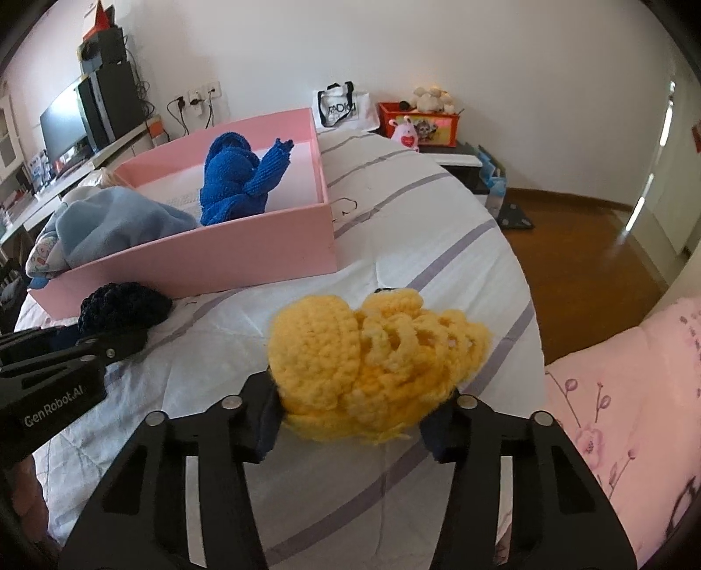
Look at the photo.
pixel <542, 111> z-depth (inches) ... 39.3
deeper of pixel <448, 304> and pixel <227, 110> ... pixel <227, 110>
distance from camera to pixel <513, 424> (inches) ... 2.8
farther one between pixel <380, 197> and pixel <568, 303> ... pixel <568, 303>
